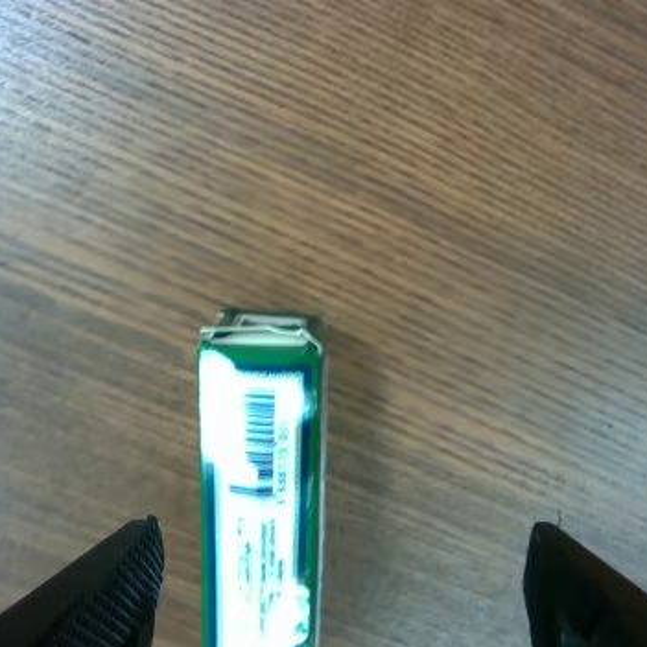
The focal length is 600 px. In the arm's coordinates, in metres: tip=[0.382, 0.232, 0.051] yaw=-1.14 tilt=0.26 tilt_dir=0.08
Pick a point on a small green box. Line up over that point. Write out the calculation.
Small green box: pixel (260, 352)
Where the gripper would land: (329, 476)
Error right in the image ≈ -0.013 m
Error up in the image ≈ 0.026 m
Image right, in the arm's axes = (cos(yaw), sin(yaw)) = (cos(-1.14), sin(-1.14)) = (0.418, -0.909)
Image up, in the arm's axes = (-sin(yaw), cos(yaw)) = (0.909, 0.418)
Move = error right × image right + error up × image up = -0.013 × (0.418, -0.909) + 0.026 × (0.909, 0.418) = (0.018, 0.023) m
New position = tip + move = (0.382, 0.232) + (0.018, 0.023) = (0.400, 0.255) m
Length of the move = √(0.018² + 0.023²) = 0.029 m
Lined up before the move (within 0.02 m)? 0.029 ≥ 0.02, so no
